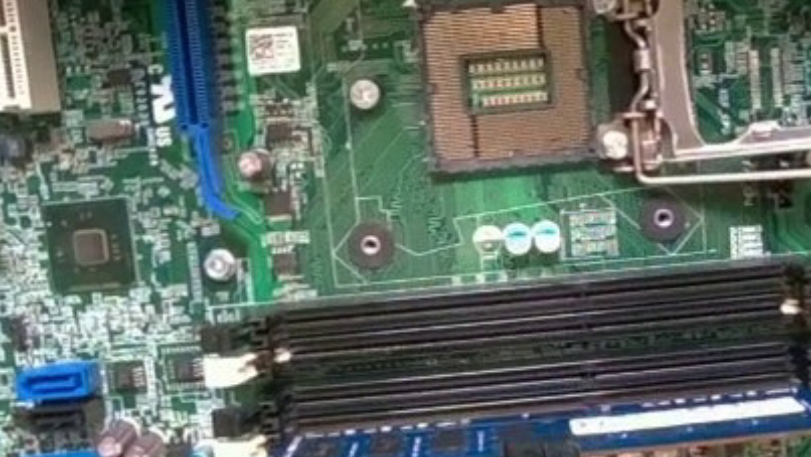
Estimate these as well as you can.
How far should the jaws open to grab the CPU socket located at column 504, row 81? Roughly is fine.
40 mm
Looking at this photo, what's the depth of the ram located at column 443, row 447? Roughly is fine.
185 mm
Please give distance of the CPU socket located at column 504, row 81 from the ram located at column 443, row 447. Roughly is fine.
90 mm
